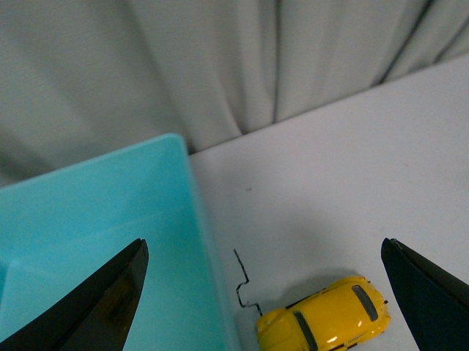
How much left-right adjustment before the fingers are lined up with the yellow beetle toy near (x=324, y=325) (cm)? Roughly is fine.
Right: 5 cm
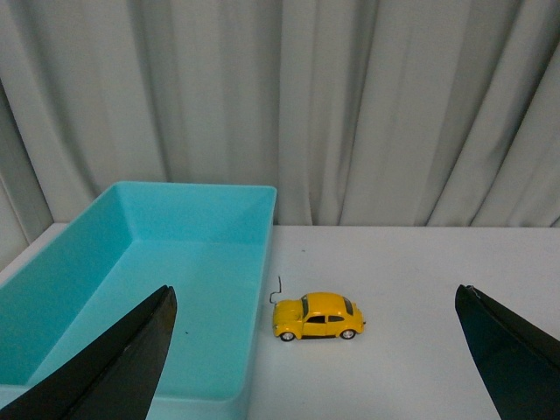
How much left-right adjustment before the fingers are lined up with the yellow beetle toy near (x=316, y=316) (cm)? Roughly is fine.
Right: 3 cm
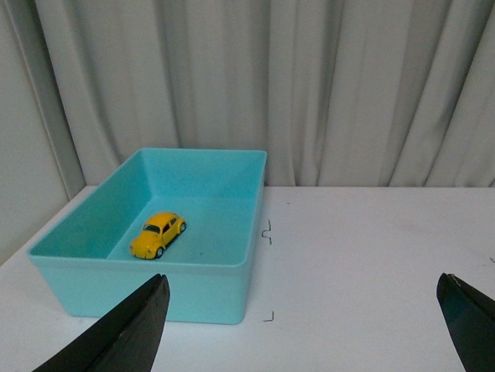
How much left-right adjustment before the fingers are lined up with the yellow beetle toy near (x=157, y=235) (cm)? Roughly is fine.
Left: 17 cm
